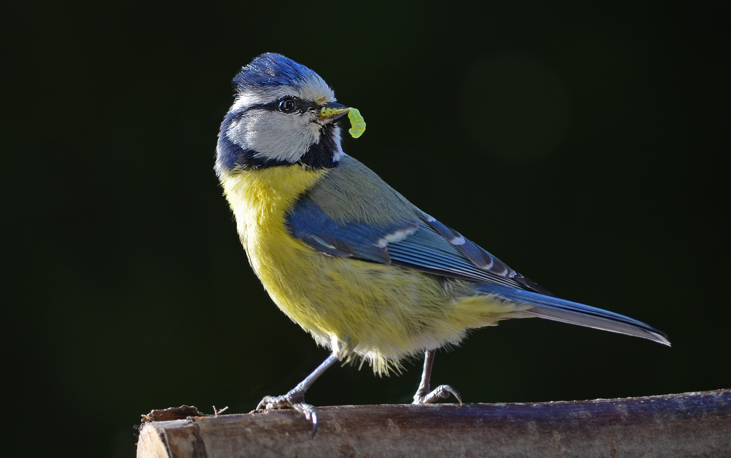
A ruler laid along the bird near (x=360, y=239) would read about 110 millimetres.
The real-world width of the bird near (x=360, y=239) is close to 57 millimetres.
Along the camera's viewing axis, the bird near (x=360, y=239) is 211 millimetres out.
